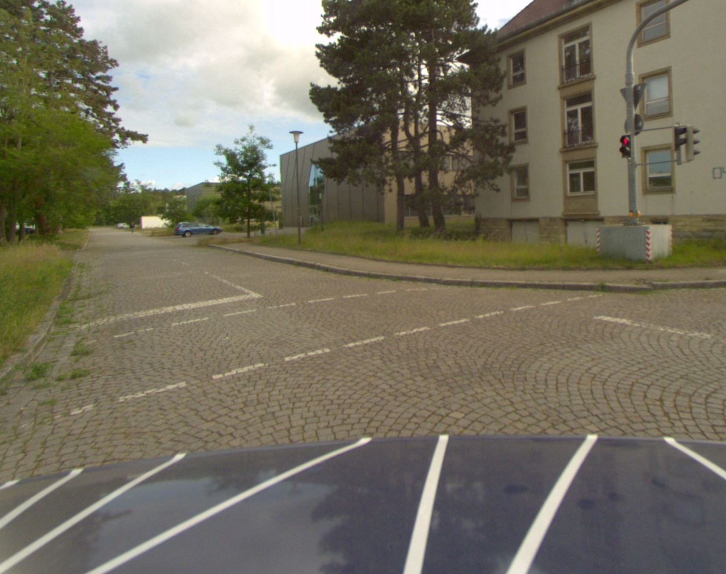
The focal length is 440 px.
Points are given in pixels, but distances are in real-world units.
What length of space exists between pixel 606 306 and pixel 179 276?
12.0 meters

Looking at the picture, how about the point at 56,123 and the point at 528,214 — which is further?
the point at 56,123

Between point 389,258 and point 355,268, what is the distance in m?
1.44

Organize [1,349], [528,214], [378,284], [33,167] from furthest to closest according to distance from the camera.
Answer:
[33,167] → [528,214] → [378,284] → [1,349]

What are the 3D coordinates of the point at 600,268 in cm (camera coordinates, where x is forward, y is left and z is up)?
(1014, -597, 39)

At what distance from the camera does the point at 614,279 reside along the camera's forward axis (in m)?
9.25

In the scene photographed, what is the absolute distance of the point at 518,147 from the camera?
2444 cm

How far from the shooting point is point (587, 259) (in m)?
10.8

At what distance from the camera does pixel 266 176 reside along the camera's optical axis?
33177 mm

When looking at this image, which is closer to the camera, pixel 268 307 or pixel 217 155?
pixel 268 307

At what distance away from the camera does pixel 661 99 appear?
16805mm

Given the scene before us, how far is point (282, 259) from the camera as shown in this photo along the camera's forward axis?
1777 centimetres

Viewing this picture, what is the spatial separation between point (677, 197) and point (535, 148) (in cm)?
857

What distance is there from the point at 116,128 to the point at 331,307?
1616 inches

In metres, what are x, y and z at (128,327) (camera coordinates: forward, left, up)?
(8.32, 3.73, -0.57)

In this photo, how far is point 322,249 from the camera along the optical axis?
19307 millimetres

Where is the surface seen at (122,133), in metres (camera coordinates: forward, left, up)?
(41.01, 20.28, 13.49)

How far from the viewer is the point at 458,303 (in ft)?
26.7

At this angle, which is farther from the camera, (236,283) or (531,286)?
(236,283)

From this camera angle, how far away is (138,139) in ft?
138

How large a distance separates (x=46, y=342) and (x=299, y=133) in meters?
15.1

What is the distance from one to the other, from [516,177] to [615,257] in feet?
53.8

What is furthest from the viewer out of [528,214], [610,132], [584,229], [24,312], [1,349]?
[528,214]
